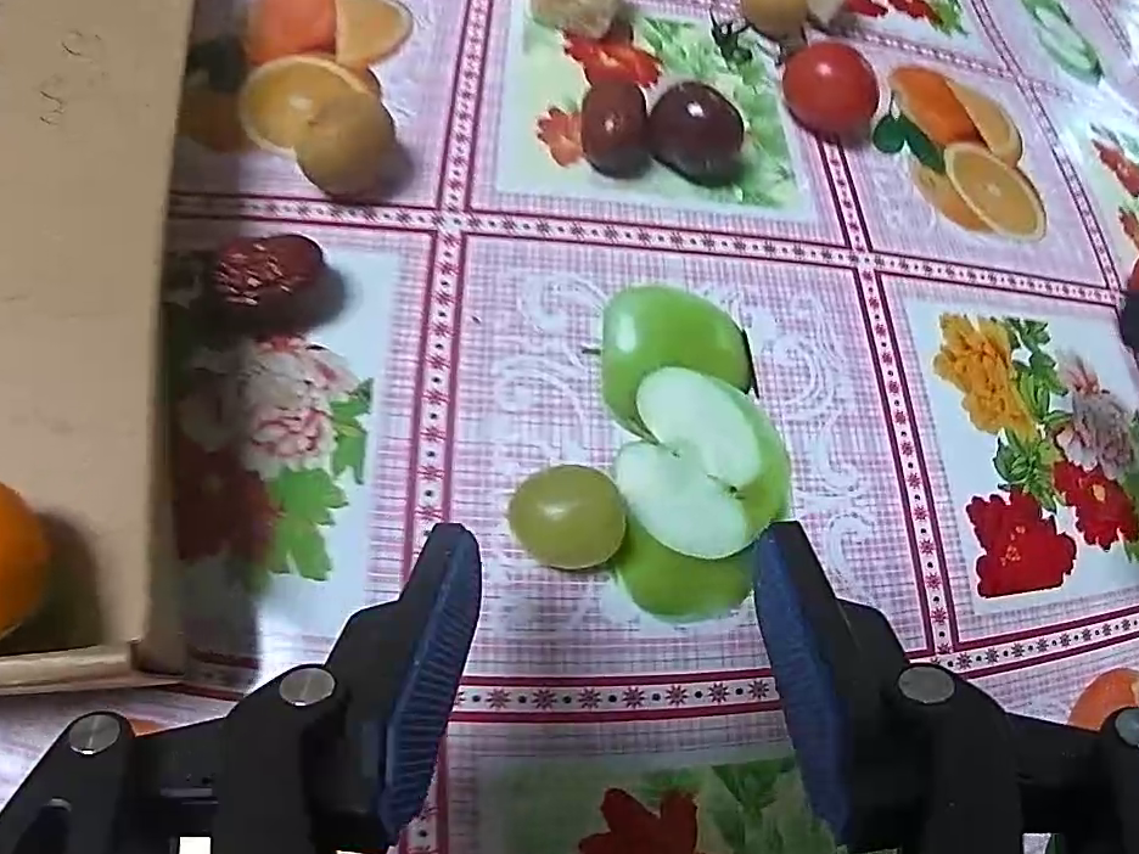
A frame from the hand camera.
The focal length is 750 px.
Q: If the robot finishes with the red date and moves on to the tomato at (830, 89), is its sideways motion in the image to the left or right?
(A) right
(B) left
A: (A) right
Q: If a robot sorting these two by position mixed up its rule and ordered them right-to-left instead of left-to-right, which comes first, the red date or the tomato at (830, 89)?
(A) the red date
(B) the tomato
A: (B) the tomato
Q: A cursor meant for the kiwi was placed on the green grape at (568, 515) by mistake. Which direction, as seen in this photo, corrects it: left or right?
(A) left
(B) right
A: (A) left
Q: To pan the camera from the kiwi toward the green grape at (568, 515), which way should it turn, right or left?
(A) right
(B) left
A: (A) right
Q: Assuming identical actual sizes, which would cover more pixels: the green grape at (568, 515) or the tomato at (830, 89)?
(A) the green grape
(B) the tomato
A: (A) the green grape
